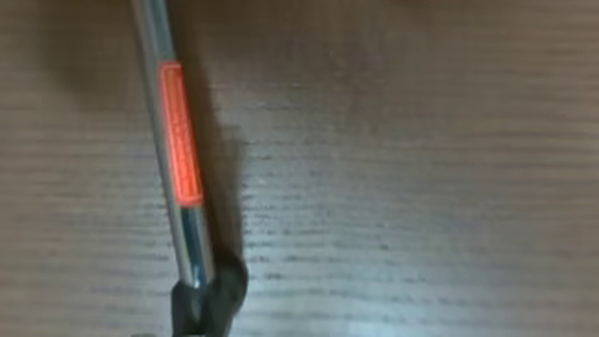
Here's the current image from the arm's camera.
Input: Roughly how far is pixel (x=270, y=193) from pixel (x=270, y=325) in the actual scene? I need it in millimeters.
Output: Approx. 45 millimeters
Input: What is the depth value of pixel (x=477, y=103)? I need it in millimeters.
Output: Approx. 176 millimeters
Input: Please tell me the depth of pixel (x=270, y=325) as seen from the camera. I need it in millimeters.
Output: Approx. 190 millimeters
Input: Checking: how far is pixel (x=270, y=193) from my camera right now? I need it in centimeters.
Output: Approx. 18.0 centimeters
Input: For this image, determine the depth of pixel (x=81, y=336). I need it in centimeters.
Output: Approx. 18.9 centimeters
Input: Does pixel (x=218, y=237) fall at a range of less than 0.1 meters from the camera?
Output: Nope
